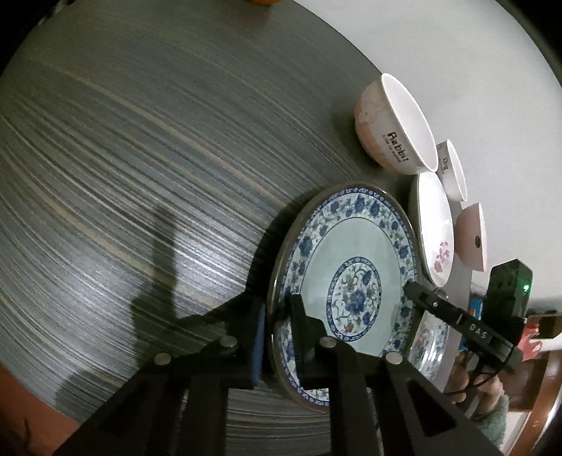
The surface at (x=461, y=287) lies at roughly 410 mm from the camera.
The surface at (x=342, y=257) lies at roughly 146 mm from the camera.
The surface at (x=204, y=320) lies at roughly 110 mm from the camera.
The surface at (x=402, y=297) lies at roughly 184 mm from the camera.
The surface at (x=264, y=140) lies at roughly 139 mm from the camera.
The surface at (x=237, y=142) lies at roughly 128 mm from the camera.
